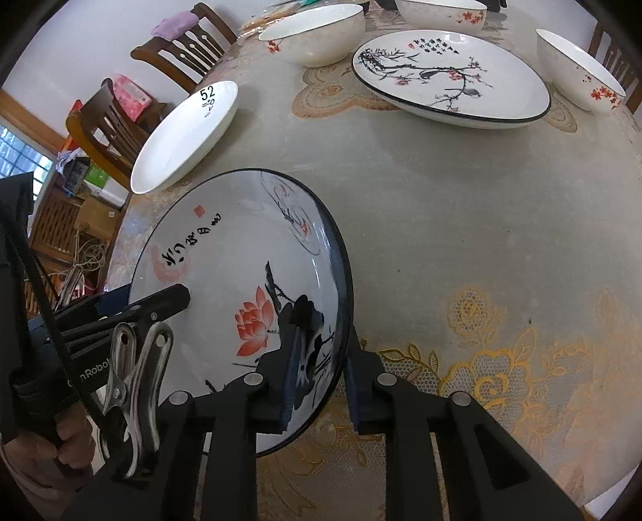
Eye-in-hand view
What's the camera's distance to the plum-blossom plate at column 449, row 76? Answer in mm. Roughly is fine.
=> ~151 mm.
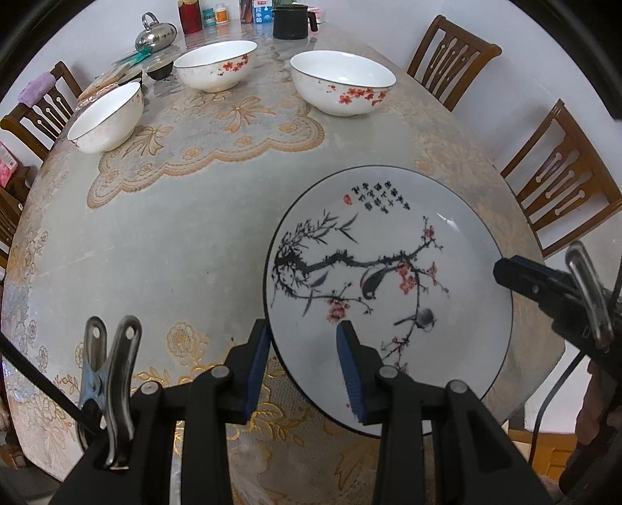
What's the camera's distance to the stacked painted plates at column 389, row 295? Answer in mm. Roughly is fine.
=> ~147 mm.
